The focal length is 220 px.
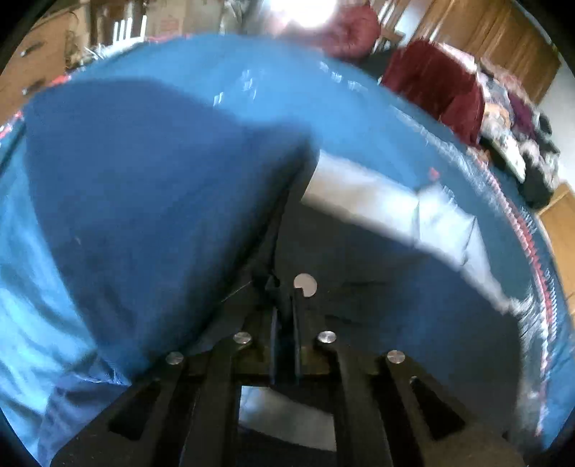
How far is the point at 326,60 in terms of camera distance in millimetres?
595

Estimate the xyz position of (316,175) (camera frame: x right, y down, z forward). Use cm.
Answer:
(2.8, -6.0, 20.1)

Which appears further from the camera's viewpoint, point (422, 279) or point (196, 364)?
point (422, 279)

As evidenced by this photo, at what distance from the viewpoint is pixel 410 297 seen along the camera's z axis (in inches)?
5.78

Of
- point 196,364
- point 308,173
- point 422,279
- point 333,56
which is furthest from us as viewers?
point 333,56

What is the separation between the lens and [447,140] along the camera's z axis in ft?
2.030

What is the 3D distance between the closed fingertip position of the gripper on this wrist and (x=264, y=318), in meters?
0.037

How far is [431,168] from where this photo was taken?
335 mm

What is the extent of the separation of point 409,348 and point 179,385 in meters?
0.146

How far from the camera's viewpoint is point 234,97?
9.22 inches

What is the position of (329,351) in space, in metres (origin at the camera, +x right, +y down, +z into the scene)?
(0.016, 0.041, 0.073)

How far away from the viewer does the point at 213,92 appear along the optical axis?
0.226m

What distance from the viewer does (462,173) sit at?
445 millimetres

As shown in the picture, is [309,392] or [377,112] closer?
[309,392]

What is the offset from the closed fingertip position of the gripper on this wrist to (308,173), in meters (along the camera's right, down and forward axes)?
(0.021, -0.095, 0.065)

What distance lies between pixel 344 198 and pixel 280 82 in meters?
0.249

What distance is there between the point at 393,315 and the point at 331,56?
1.312 m

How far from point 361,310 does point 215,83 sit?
0.316 m

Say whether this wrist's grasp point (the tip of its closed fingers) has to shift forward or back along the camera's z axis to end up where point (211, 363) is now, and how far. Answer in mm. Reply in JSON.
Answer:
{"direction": "back", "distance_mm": 67}

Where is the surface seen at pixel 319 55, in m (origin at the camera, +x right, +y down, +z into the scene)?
(0.128, -0.702, 0.624)

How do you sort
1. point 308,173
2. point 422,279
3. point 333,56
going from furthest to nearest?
point 333,56
point 308,173
point 422,279

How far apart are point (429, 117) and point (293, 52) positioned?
0.648 m

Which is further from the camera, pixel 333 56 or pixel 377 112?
pixel 333 56

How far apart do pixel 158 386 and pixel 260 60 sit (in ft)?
1.624

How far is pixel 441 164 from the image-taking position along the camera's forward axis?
1.252 ft

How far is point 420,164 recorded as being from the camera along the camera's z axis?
323 mm

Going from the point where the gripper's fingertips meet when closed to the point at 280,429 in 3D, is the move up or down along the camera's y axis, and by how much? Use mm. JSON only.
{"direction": "down", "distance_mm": 68}
